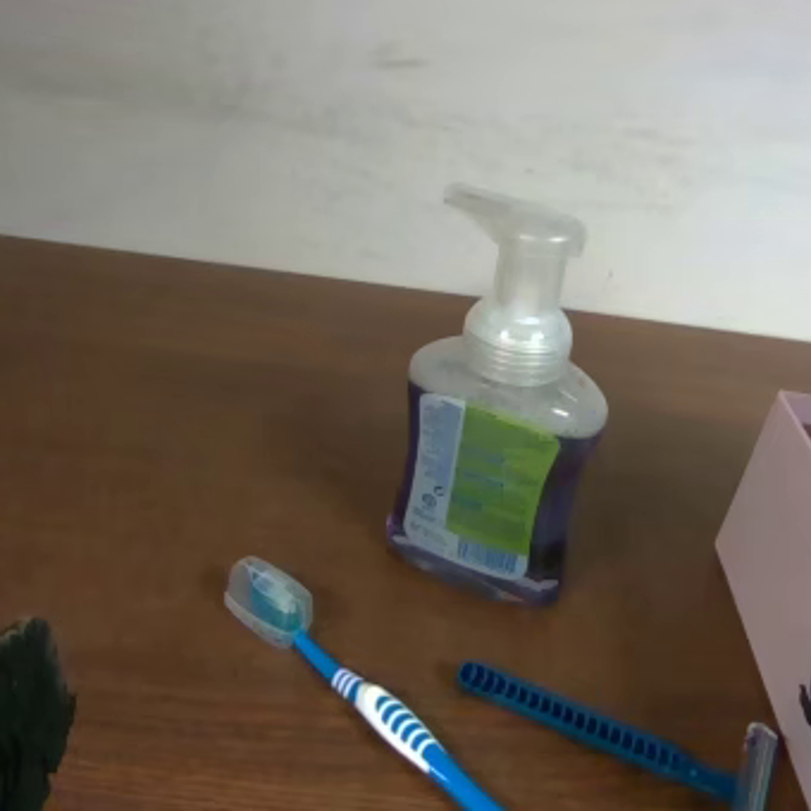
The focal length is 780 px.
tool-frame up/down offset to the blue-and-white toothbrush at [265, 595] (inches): 5.3 down
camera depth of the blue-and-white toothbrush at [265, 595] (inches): 11.8
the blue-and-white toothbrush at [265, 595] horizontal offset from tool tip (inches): 2.8 to the left
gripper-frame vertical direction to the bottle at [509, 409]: down
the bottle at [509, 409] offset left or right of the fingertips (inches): 0.9 to the right
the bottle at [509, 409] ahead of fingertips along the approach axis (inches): 7.3
